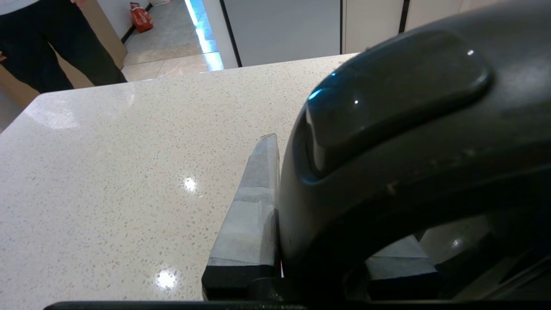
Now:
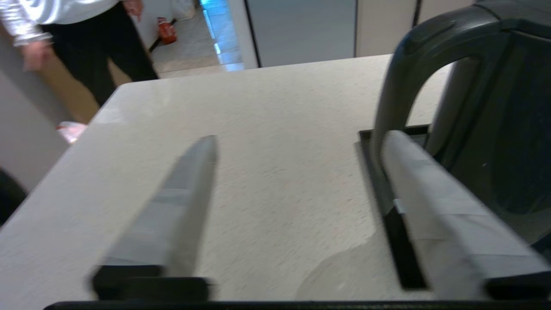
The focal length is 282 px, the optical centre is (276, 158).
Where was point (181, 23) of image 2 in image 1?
[157, 8]
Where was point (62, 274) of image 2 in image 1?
out of view
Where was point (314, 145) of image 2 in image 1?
hidden
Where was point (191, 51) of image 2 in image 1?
[168, 40]
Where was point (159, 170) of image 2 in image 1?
[53, 233]
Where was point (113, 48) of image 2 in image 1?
[63, 43]
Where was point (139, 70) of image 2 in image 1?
[96, 69]
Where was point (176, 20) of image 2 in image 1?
[152, 5]
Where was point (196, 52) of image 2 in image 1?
[172, 41]
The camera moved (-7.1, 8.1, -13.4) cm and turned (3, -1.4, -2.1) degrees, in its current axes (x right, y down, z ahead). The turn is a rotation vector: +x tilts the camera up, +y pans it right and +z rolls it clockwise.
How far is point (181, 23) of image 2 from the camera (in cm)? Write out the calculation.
Match in image 1: (157, 8)
Lens distortion: small
Corrected for the turn = (157, 8) rotated by (-3, 1.4, 2.1) degrees = (173, 24)
Parallax in x = 173 - 181 = -8 px, too small to triangulate
Estimated depth ≈ 400.1 cm
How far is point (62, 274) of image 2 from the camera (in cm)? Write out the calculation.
Match in image 1: out of view, so can't triangulate
Estimated depth ≈ 36.6 cm
